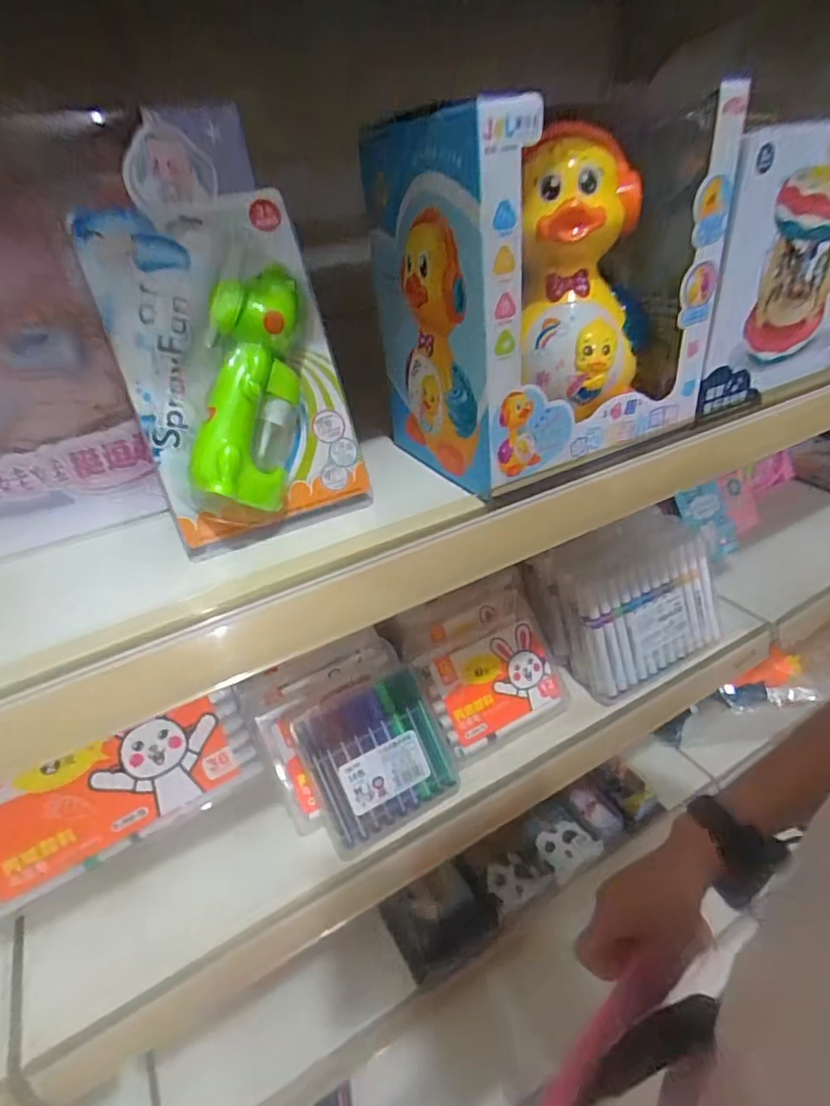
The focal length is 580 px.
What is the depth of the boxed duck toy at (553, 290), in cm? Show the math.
Edge pixels: (485, 94), (485, 498)
Real size ≈ 29.5 cm
Size in pixels = 498 − 94 = 404 px
Depth = focal length × real size ÷ size in pixels = 580 × 29.5 ÷ 404 = 42.4 cm
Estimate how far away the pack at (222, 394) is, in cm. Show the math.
Edge pixels: (171, 205), (279, 526)
Real size ≈ 21.2 cm
Size in pixels = √((279 − 171)² + (526 − 205)²) = 339 px
Depth = focal length × real size ÷ size in pixels = 580 × 21.2 ÷ 339 = 36.3 cm
